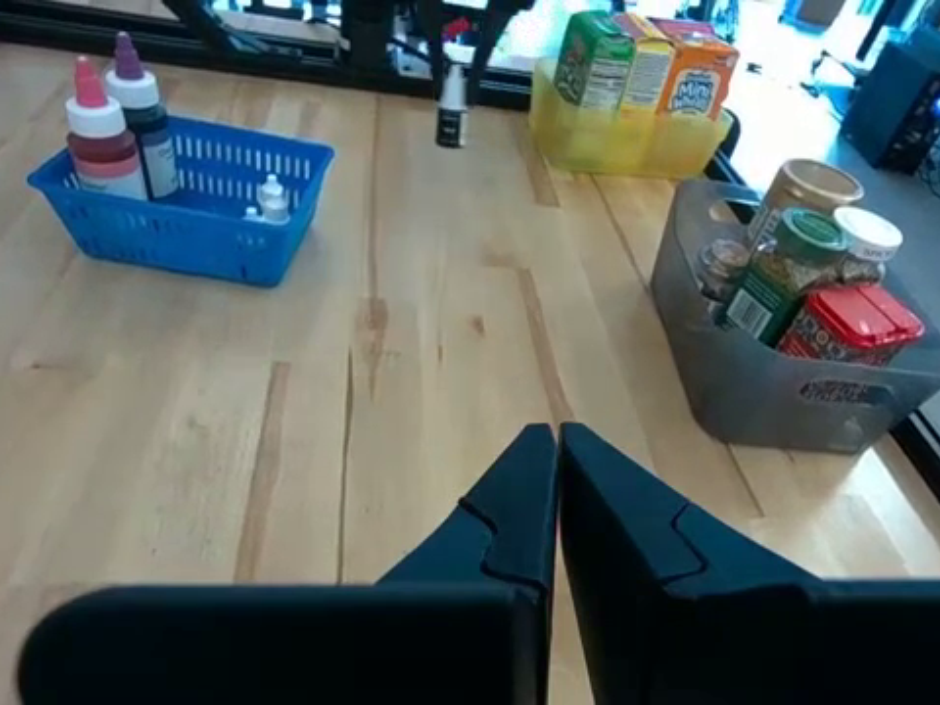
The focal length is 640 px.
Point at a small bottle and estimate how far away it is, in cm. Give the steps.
Location: (100, 138)
Endpoints: (68, 138), (123, 125)
Size in pixels = sqrt((123 - 68)^2 + (138 - 125)^2) = 57 px
Real size ≈ 3.0 cm
Distance = focal length * real size / size in pixels = 640 * 3.0 / 57 = 33.7 cm
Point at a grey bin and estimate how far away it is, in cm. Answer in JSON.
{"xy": [760, 392], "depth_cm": 36.2}
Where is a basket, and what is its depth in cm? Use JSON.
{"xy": [187, 234], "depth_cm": 38.4}
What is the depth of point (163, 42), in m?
0.632
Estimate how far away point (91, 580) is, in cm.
26.6
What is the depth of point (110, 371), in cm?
34.6
